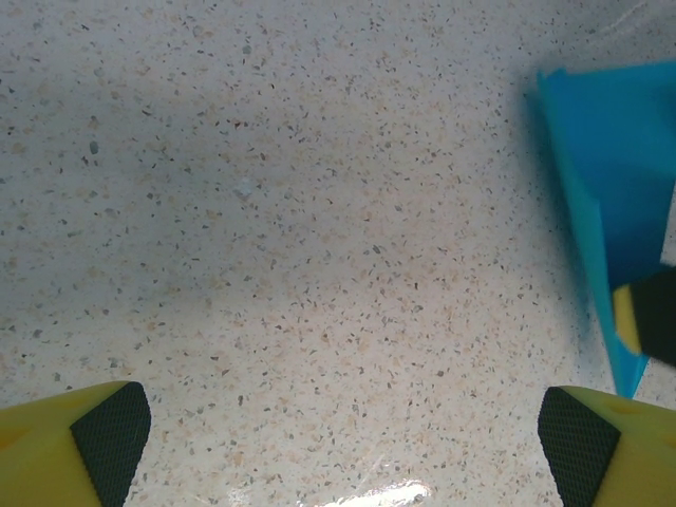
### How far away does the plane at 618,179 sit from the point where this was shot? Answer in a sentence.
Measured from the camera, the plane at 618,179 is 26.6 cm away.

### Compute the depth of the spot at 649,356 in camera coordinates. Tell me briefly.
The depth at the spot at 649,356 is 19.6 cm.

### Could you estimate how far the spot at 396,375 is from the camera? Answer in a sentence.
In camera coordinates, the spot at 396,375 has a depth of 20.9 cm.

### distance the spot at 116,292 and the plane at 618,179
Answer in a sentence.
The spot at 116,292 and the plane at 618,179 sit about 29.8 cm from each other.

